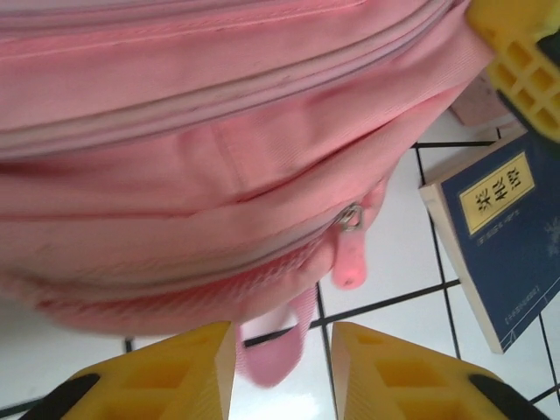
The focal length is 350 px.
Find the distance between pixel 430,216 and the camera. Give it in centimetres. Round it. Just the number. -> 24
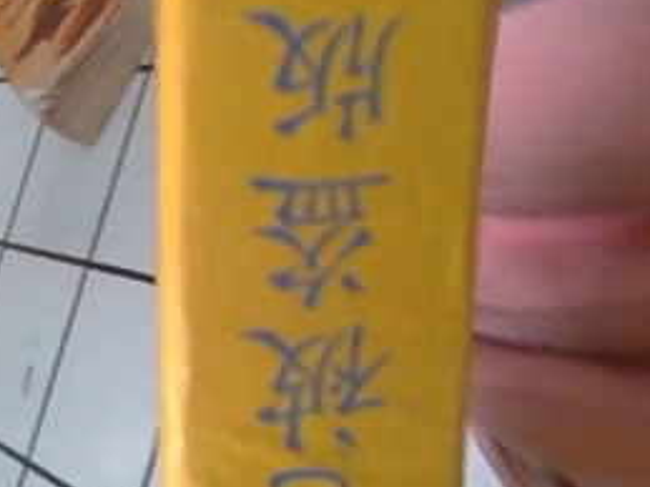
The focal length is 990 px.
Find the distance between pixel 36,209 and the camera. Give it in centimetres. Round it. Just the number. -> 53
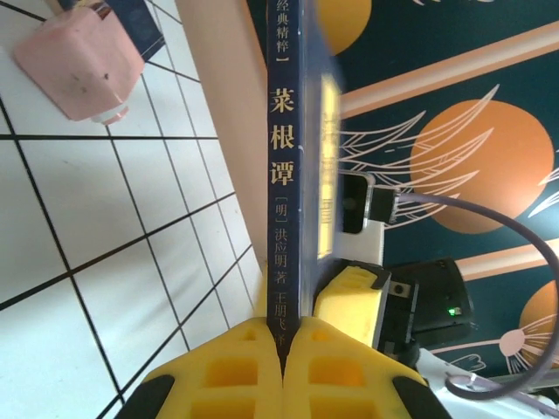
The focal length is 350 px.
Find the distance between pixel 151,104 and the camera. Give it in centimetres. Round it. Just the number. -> 42
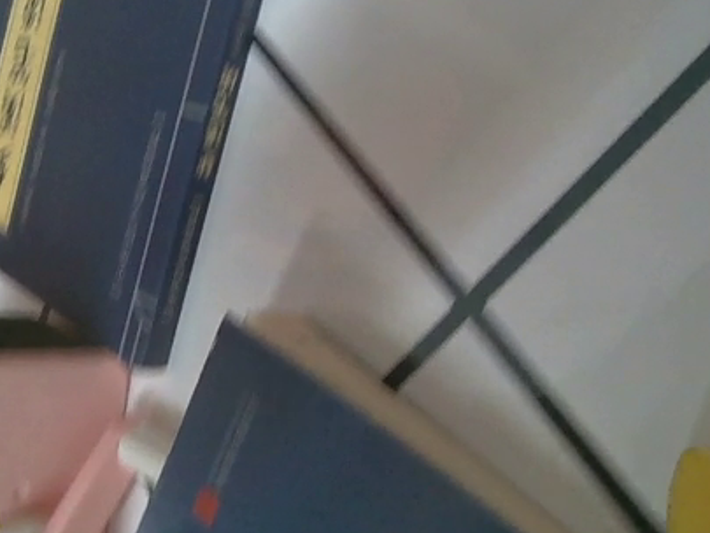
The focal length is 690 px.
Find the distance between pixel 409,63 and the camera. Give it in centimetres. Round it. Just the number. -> 14
